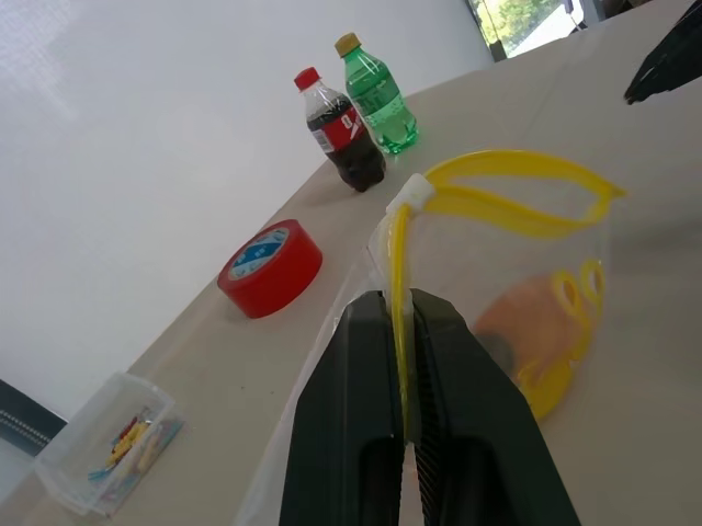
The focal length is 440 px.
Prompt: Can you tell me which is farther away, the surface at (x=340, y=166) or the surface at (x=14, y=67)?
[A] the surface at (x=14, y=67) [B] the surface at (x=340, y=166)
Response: [A] the surface at (x=14, y=67)

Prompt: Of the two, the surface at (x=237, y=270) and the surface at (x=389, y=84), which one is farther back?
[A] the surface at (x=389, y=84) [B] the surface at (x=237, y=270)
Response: [A] the surface at (x=389, y=84)

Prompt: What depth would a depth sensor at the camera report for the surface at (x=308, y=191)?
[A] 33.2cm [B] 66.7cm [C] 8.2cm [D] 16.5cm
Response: [B] 66.7cm

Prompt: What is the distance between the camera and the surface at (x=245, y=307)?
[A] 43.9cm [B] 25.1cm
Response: [A] 43.9cm

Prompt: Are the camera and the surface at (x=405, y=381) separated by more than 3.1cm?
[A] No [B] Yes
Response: [B] Yes

